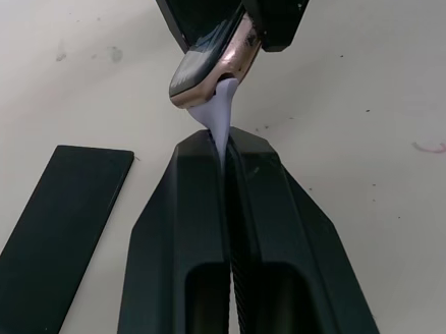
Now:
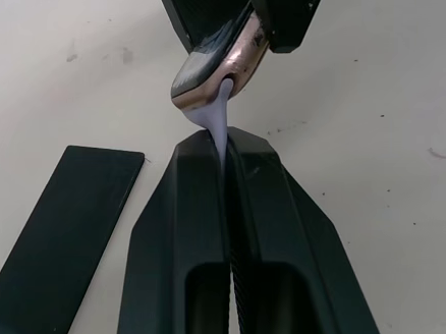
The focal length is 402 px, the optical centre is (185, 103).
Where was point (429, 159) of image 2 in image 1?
[414, 153]
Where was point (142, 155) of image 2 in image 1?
[131, 153]
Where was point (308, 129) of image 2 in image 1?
[295, 126]
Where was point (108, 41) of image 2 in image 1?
[97, 40]
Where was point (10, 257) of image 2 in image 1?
[1, 257]
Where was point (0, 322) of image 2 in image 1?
out of view
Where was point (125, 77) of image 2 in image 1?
[115, 76]
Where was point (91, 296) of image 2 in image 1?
[82, 295]
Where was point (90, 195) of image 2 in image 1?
[80, 194]
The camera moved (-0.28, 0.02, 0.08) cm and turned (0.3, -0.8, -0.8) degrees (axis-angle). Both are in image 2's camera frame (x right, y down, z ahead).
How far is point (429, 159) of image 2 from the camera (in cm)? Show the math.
Match in image 1: (414, 153)
Lens distortion: too large to triangulate
Depth by eye ≈ 15.5 cm
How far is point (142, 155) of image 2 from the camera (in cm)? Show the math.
Match in image 1: (131, 153)
Lens distortion: small
With the camera's turn undone = (131, 153) rotated by (-0.3, 0.8, 0.8) degrees = (136, 154)
Parallax in x = 136 − 142 = -6 px, too small to triangulate
Depth by eye ≈ 21.3 cm
